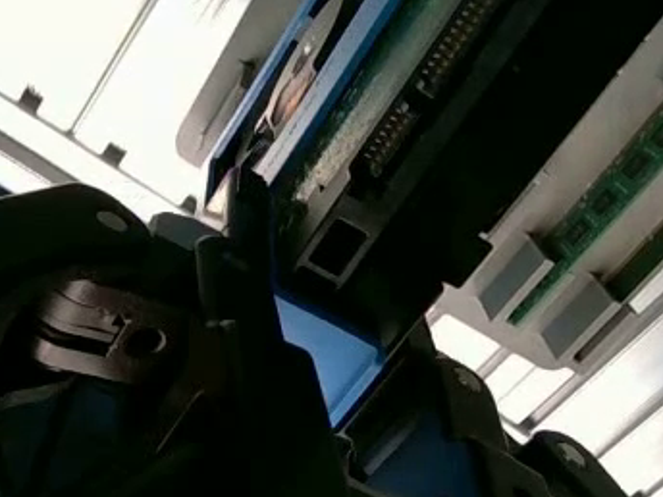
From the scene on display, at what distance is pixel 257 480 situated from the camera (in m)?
0.074

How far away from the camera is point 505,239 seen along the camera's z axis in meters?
0.333

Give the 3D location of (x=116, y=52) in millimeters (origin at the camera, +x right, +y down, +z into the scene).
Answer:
(-86, -78, 300)

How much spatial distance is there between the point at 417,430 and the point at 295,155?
0.059 meters

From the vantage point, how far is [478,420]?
0.390 feet

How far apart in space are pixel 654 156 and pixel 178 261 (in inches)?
9.33

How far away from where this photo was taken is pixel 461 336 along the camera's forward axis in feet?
1.193

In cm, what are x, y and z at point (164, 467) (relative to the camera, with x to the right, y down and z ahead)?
(-1.8, 2.4, 8.0)

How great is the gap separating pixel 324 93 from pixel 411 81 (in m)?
0.031

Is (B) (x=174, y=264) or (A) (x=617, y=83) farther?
(A) (x=617, y=83)

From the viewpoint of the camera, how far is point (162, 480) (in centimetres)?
7.8

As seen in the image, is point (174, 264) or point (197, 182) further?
point (197, 182)

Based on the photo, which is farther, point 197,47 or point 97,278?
point 197,47

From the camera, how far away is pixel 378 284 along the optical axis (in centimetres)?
13.3

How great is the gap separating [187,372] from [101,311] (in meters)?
0.015

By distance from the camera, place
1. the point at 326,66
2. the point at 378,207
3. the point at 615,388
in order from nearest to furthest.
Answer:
the point at 378,207 < the point at 326,66 < the point at 615,388

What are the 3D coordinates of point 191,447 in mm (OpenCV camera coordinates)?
(-16, 23, 85)

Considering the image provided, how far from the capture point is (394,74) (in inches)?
5.13

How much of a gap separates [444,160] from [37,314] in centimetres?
6.7

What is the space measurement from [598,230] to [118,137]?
0.195 m

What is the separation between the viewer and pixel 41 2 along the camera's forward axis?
290 millimetres

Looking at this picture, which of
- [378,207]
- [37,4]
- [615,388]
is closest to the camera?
[378,207]

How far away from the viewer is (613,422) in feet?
1.284
